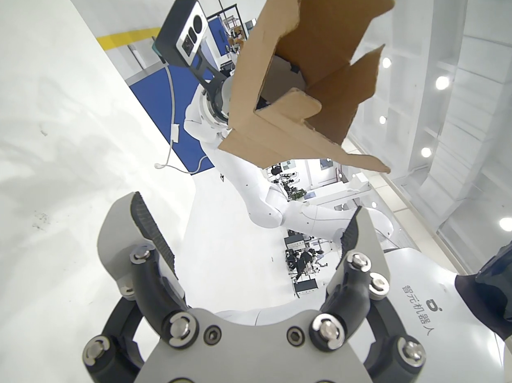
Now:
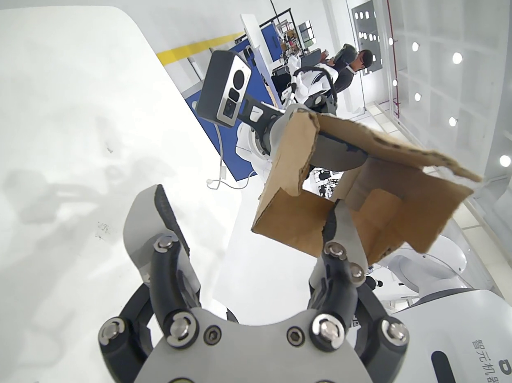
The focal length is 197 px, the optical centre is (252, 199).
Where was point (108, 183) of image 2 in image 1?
[43, 168]
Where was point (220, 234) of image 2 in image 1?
[176, 224]
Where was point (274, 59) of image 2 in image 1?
[221, 53]
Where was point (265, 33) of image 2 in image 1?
[212, 26]
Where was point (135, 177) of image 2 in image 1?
[75, 163]
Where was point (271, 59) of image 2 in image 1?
[219, 53]
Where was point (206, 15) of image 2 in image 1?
[148, 2]
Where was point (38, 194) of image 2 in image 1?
out of view
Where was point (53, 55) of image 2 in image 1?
out of view
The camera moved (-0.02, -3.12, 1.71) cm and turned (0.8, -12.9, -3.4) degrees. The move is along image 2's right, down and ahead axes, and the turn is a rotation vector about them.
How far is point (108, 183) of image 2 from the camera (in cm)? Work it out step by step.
Match in image 1: (43, 168)
Lens distortion: too large to triangulate
Depth: about 30.7 cm
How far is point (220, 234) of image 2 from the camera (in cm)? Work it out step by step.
Match in image 1: (176, 224)
Lens distortion: small
With the camera's turn undone = (176, 224) rotated by (-0.8, 12.9, 3.4) degrees = (222, 222)
Shift in y = 222 - 234 = -12 px
Pixels from centre = 222 - 199 = 23 px
Depth = (focal length * move down - pixels from centre * move ahead) / shift = (197 * (-3.12) - 23 * 1.71) / (-12) = (-614.64 - 39.33) / (-12) = -653.97 / (-12) = 54.5 cm
